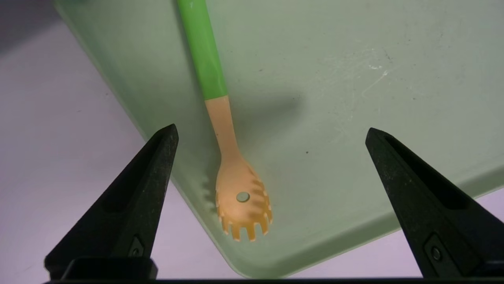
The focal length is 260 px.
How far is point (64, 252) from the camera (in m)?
0.062
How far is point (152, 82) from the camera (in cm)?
15.1
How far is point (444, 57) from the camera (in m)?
0.162
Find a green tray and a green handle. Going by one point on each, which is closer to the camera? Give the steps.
Green tray: pixel (340, 67), depth ≈ 15.9 cm
Green handle: pixel (198, 32), depth ≈ 13.2 cm
Compare the depths: 13.2 < 15.9
Closer to the camera: green handle
